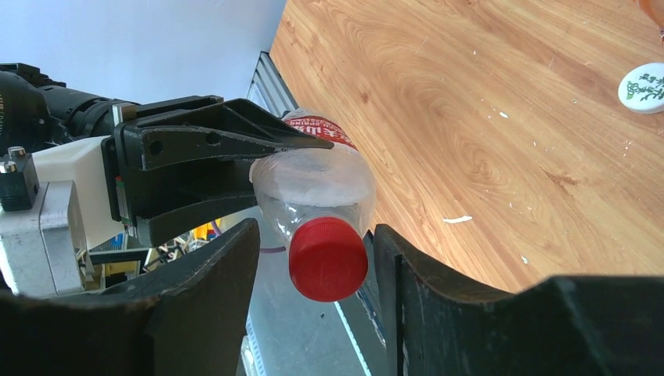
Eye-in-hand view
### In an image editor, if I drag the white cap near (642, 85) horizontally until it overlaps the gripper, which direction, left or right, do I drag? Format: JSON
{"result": "left"}

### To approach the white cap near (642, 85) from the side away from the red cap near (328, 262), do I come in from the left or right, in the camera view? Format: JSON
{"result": "right"}

